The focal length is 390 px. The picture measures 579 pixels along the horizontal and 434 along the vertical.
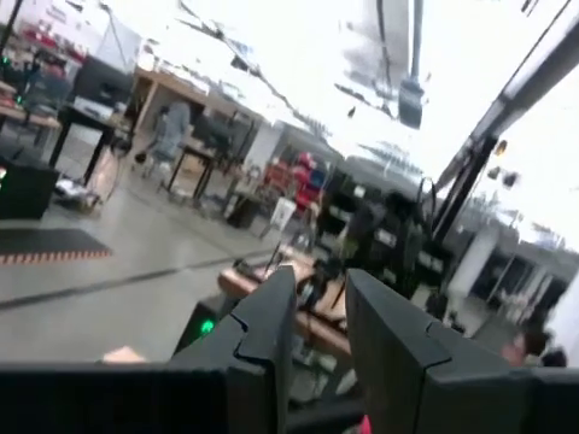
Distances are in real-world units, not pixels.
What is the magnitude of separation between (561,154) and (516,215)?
833 millimetres

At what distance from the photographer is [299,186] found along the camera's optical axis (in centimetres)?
540.0

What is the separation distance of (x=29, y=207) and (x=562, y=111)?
4.776 metres

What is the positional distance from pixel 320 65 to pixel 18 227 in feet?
12.626

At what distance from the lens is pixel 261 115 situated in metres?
5.397

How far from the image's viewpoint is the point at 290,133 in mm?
5337

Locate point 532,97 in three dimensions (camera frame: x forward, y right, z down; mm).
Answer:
(2141, 1342, -663)

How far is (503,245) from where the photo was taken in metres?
4.724

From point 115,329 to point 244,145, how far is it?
354.3cm

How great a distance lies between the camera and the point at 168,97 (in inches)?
218.48

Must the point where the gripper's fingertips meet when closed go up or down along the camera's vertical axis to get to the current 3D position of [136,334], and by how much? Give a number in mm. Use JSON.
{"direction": "down", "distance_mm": 746}

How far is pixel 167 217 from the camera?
5.315m

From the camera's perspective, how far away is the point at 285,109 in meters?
5.267

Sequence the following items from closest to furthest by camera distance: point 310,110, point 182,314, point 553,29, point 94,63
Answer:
1. point 553,29
2. point 182,314
3. point 94,63
4. point 310,110

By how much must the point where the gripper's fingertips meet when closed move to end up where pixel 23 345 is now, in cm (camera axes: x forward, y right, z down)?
(189.3, -139.3, 64.8)

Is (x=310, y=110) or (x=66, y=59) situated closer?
(x=66, y=59)

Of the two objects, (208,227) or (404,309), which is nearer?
(404,309)

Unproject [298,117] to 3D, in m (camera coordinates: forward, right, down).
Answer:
(5.242, 0.120, -1.333)

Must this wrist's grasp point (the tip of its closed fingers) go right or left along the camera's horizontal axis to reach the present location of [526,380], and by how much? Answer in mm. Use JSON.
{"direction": "right", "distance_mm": 16}

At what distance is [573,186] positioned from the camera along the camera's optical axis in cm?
443.9

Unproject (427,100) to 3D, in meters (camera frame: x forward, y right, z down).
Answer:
(4.587, 1.624, -1.370)

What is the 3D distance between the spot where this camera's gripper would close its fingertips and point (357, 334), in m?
0.018

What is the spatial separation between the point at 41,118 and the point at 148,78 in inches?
89.88

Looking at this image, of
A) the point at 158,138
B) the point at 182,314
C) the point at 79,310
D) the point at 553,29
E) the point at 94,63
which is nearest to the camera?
the point at 553,29

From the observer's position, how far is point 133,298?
2950 mm

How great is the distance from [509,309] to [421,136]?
2384mm

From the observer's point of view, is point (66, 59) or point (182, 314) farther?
point (66, 59)
